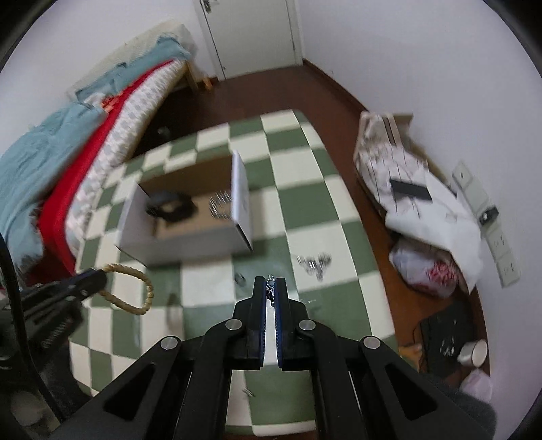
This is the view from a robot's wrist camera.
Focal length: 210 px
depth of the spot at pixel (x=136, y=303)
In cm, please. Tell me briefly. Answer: The spot at pixel (x=136, y=303) lies at roughly 25.4cm from the camera.
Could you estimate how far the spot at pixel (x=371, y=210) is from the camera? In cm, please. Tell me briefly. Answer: The spot at pixel (x=371, y=210) sits 75.7cm from the camera.
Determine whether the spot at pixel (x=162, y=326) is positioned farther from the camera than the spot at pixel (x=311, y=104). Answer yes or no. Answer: no
